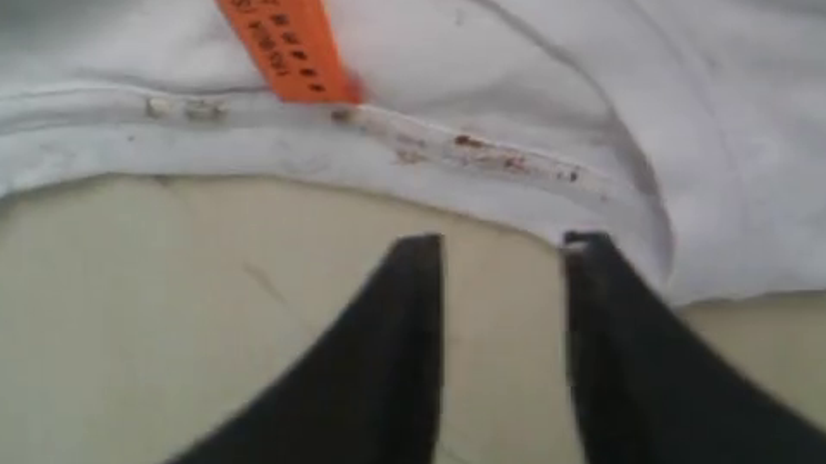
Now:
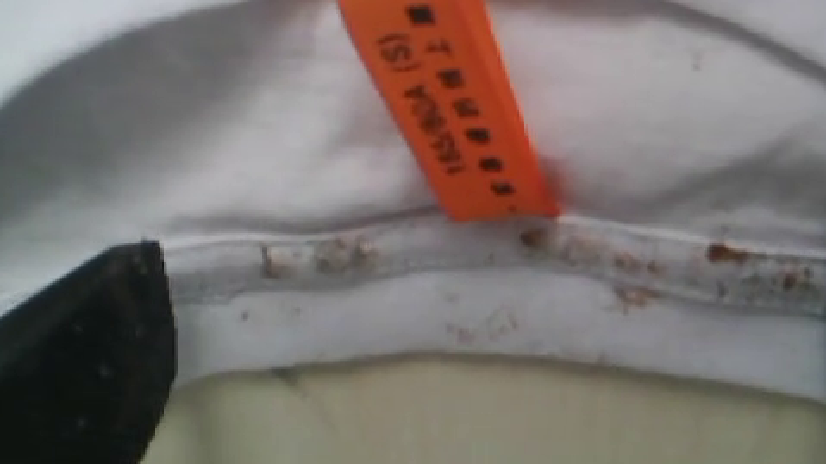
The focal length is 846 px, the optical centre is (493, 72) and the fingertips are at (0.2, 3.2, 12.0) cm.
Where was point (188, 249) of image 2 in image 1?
[90, 90]
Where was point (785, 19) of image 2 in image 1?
[518, 1]
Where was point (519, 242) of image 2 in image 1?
[332, 117]
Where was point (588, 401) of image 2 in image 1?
[380, 215]
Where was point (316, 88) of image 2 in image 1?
out of view
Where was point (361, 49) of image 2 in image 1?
out of view
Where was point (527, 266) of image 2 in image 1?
[338, 131]
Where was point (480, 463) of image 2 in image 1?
[300, 246]
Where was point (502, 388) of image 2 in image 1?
[318, 203]
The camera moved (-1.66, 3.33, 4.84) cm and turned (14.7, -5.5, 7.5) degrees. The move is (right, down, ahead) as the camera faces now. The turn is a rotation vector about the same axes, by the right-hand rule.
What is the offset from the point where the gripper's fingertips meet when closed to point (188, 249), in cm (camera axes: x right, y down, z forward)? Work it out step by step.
In image 1: (90, 90)
Lens distortion: small
With the camera's turn undone = (90, 90) rotated by (-14.7, 5.5, -7.5) degrees = (190, 356)
Parallax in y = 356 − 249 = 107 px
Pixels from centre = 356 − 72 = 284 px
Depth = (focal length × move down − pixels from centre × move ahead) ÷ parallax = (846 × 3.33 − 284 × 4.84) ÷ 107 = (2817.18 − 1374.56) ÷ 107 = 1442.62 ÷ 107 = 13.5 cm
Right of the camera = (x − centre x) × depth ÷ focal length = (188 − 493) × 13.5 ÷ 846 = -4.9 cm
Down from the camera = (y − centre y) × depth ÷ focal length = (249 − 72) × 13.5 ÷ 846 = 2.8 cm
From the fingertips = (right, down, depth) − fingertips = (-4.9, 2.8, 13.5) − (0.2, 3.2, 12.0) = (-5.1, -0.4, 1.5) cm
Would the fingertips close on that exact spot? no
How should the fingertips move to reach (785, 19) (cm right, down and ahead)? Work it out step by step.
In image 1: (518, 1)
Lens distortion: small
With the camera's turn undone = (518, 1) rotated by (-14.7, 5.5, -7.5) degrees = (605, 211)
Parallax in y = 211 − 19 = 192 px
Pixels from centre = 211 − 72 = 139 px
Depth = (focal length × move down − pixels from centre × move ahead) ÷ parallax = (846 × 3.33 − 139 × 4.84) ÷ 192 = (2817.18 − 672.76) ÷ 192 = 2144.42 ÷ 192 = 11.2 cm
Right of the camera = (x − centre x) × depth ÷ focal length = (785 − 493) × 11.2 ÷ 846 = 3.9 cm
Down from the camera = (y − centre y) × depth ÷ focal length = (19 − 72) × 11.2 ÷ 846 = -0.7 cm
From the fingertips = (right, down, depth) − fingertips = (3.9, -0.7, 11.2) − (0.2, 3.2, 12.0) = (3.7, -3.9, -0.8) cm
Would the fingertips close on that exact spot? no
